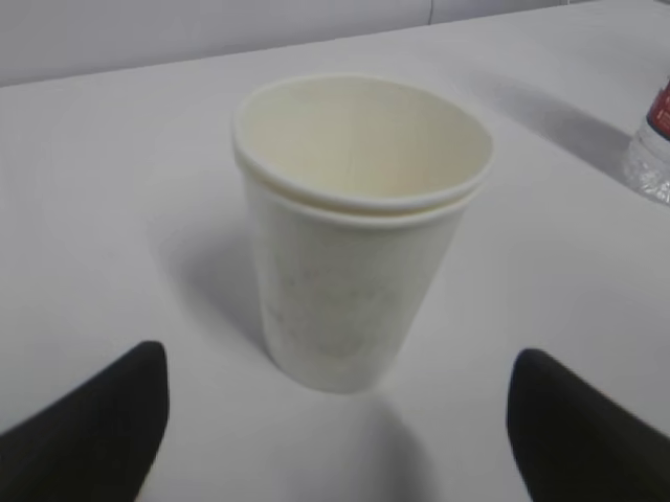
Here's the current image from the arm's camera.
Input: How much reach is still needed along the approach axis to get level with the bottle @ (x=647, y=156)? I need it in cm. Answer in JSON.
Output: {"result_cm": 19.4}
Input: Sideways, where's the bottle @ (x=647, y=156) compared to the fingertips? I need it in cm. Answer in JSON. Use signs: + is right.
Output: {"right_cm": 17.5}
